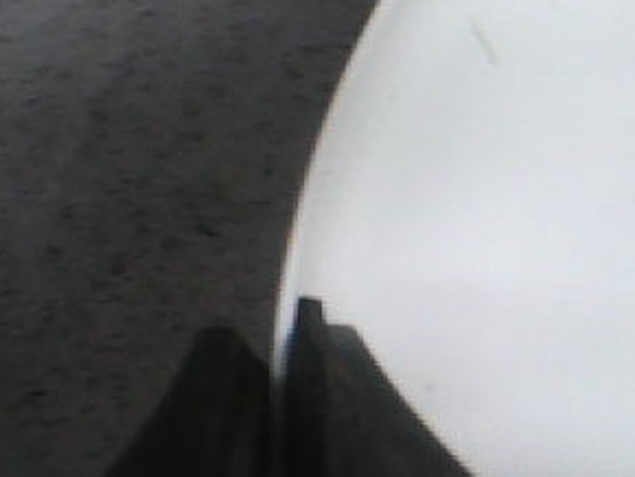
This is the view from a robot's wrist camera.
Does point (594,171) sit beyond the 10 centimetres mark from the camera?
Yes

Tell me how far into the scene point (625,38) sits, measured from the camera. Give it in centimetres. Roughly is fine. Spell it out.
Seventeen centimetres

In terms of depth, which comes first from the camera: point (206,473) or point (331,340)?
Point (206,473)

